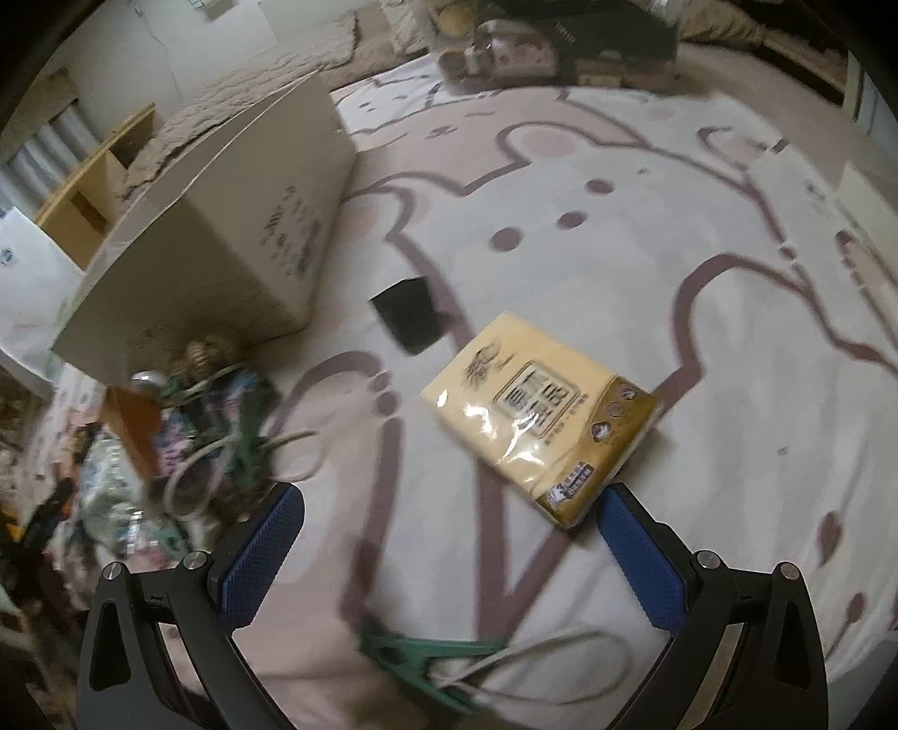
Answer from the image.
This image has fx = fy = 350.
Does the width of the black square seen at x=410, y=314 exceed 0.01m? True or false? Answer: true
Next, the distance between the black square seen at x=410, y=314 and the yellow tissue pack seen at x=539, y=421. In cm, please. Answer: 8.7cm
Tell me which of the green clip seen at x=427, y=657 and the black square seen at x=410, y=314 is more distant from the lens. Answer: the black square
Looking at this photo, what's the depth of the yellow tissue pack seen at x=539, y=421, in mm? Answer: 111mm
